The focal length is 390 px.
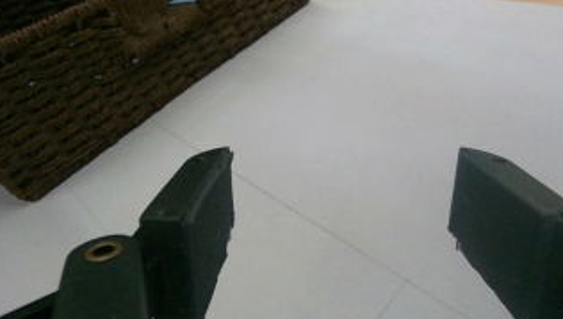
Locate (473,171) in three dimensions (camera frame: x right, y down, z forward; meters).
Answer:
(0.046, 0.003, 0.090)

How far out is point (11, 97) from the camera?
29.7cm

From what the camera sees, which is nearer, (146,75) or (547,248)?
(547,248)

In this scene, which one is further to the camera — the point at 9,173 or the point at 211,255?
the point at 9,173

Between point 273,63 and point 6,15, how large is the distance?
1.127 feet

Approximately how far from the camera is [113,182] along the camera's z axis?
0.33m

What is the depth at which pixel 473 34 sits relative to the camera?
0.33 meters

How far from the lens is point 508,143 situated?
236 mm

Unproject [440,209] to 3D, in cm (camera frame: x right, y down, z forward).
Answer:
(9.2, 2.9, 21.7)

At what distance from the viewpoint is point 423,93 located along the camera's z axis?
0.962 ft

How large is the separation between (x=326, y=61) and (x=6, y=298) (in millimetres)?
308

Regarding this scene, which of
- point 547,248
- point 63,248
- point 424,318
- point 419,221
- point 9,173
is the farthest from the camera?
point 9,173

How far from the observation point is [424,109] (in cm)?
28.1

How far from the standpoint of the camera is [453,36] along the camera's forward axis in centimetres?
33.7

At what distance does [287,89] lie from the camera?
1.147 feet

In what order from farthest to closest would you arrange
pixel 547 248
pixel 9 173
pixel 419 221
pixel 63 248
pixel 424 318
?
pixel 9 173 > pixel 63 248 > pixel 419 221 > pixel 424 318 > pixel 547 248

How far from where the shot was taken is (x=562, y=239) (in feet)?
0.21

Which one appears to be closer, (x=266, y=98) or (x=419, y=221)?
(x=419, y=221)

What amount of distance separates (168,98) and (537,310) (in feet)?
1.20

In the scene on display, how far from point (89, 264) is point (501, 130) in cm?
25.4

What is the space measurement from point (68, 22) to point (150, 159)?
4.73 inches

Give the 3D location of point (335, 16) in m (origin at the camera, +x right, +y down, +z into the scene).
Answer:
(0.061, -0.159, 0.427)
